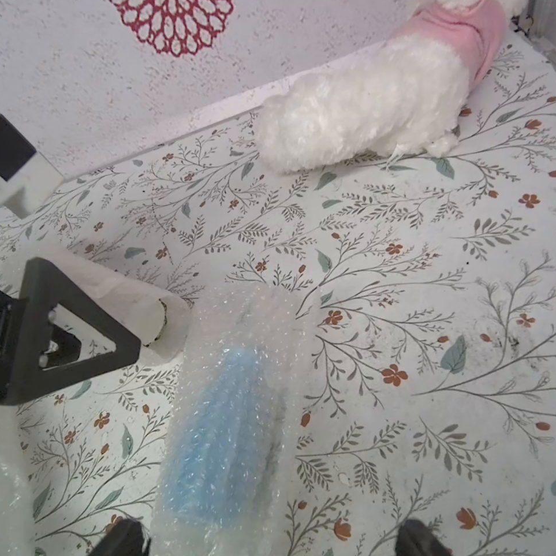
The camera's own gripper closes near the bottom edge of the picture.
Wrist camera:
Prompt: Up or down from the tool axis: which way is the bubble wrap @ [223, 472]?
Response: down

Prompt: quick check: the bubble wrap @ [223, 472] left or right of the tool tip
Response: left

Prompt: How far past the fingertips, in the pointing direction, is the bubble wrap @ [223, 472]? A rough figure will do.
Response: 0.14 m

